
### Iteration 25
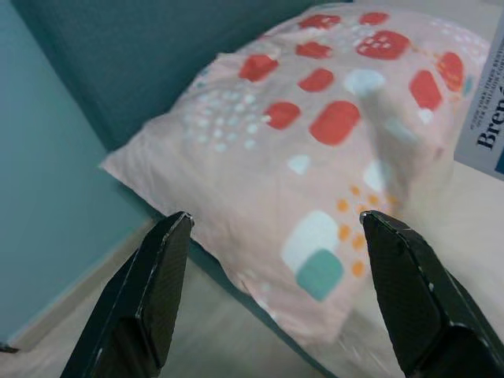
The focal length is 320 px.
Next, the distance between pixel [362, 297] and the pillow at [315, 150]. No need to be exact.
18 centimeters
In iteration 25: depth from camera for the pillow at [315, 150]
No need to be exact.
37 centimeters
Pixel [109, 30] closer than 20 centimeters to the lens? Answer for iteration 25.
nope

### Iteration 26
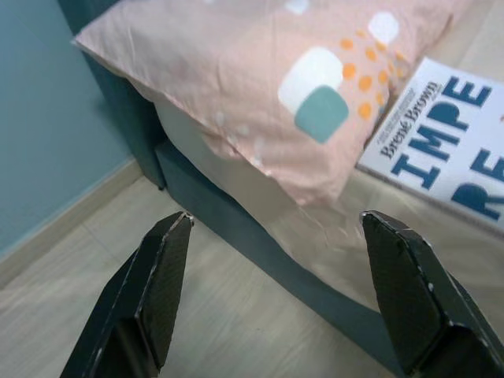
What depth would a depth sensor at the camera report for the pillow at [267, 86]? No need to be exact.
30 centimeters
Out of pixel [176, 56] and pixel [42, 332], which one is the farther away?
pixel [42, 332]
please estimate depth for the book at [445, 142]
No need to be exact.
33 centimeters
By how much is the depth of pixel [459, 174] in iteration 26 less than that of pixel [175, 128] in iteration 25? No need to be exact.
12 centimeters

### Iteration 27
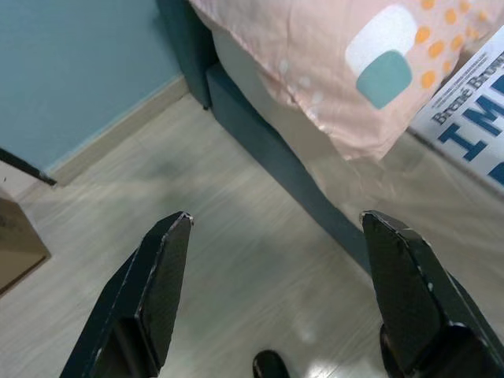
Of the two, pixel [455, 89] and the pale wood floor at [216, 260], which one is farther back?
the pale wood floor at [216, 260]
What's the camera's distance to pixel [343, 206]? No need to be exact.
52 centimeters
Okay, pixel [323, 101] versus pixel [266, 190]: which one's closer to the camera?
pixel [323, 101]
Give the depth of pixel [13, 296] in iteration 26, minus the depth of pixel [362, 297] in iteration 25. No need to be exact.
32 centimeters
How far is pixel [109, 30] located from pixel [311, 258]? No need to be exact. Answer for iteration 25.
37 centimeters
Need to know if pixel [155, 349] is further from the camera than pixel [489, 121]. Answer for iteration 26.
nope
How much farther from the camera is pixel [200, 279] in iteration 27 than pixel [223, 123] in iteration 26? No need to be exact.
39 centimeters
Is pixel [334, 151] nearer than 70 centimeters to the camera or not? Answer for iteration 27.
yep
